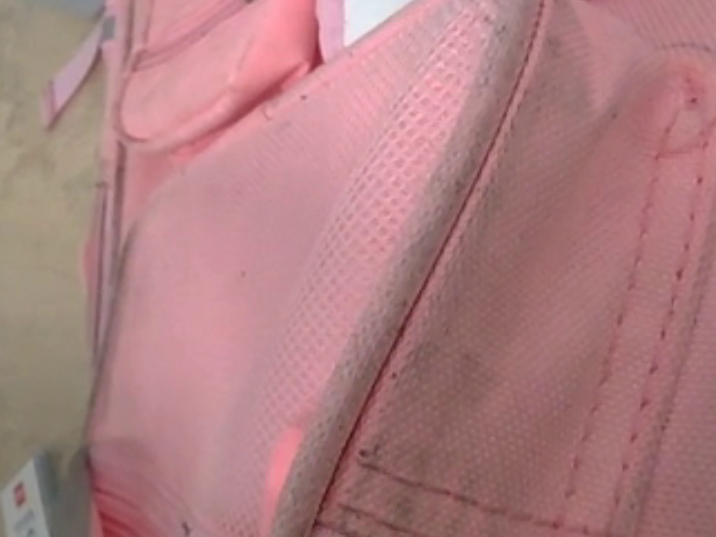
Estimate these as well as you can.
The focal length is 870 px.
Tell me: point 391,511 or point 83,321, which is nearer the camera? Point 391,511.
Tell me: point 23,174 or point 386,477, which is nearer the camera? Point 386,477.
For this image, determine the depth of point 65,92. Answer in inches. 19.4in.
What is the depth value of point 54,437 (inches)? 17.9in.
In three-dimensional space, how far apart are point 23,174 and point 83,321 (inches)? 5.2in.
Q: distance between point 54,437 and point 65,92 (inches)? 7.7in.
